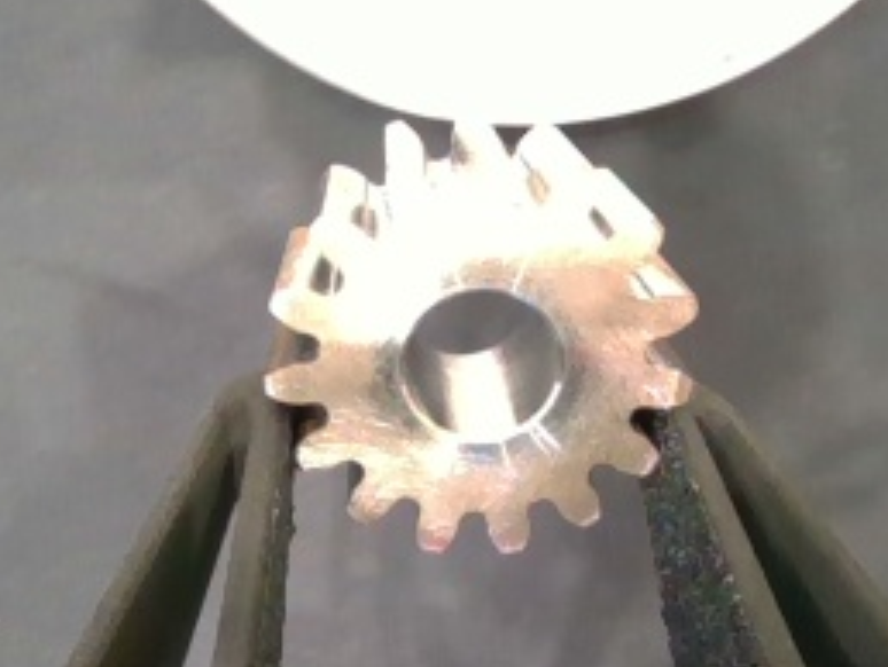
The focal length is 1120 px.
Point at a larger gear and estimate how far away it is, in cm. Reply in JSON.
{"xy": [397, 287], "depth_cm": 10.5}
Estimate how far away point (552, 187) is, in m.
0.104
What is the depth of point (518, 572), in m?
0.214
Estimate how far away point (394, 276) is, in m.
0.104
